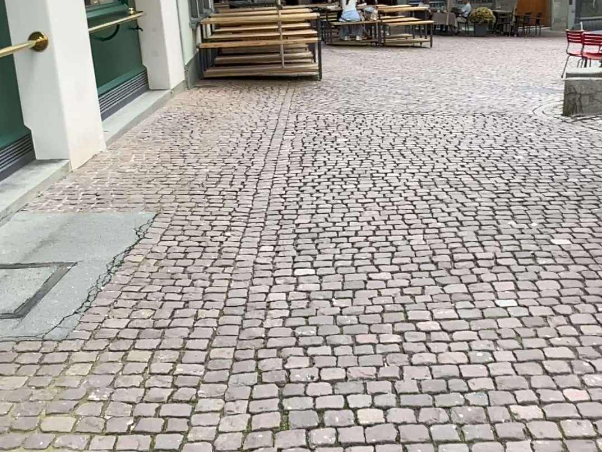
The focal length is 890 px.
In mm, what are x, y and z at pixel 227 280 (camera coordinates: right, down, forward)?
(-360, 263, 4364)

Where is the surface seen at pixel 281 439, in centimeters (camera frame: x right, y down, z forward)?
(-6, 69, 289)

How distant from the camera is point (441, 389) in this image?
3.16 m

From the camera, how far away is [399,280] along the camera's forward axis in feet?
14.0

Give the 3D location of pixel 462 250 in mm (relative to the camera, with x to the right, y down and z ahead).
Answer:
(839, 128, 4621)

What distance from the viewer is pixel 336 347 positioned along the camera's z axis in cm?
355

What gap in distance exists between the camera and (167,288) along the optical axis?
4282 millimetres

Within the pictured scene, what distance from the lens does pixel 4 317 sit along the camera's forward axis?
3973mm

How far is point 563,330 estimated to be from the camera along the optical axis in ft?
11.8

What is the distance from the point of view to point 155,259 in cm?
469

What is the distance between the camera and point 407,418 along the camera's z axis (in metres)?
2.97

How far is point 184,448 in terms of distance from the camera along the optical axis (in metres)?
2.87
